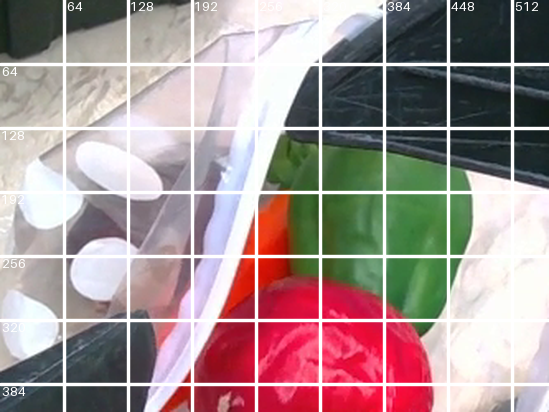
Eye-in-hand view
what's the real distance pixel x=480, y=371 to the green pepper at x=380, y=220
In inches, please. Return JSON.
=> {"result_in": 7.9}
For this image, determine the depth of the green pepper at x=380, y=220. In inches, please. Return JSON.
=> {"result_in": 10.7}
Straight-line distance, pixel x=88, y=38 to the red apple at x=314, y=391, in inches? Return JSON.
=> {"result_in": 12.5}
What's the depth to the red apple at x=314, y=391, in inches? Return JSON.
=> {"result_in": 7.5}
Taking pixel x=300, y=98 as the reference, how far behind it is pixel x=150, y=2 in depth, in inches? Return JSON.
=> {"result_in": 10.8}
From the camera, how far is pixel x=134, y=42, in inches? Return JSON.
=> {"result_in": 17.8}
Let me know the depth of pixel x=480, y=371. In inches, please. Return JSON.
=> {"result_in": 16.7}
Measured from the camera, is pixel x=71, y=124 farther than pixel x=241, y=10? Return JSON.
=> {"result": false}
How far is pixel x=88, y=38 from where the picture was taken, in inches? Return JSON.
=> {"result_in": 17.5}
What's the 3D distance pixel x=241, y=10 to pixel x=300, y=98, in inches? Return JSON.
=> {"result_in": 12.7}
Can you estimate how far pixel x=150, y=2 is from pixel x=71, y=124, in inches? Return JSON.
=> {"result_in": 3.7}
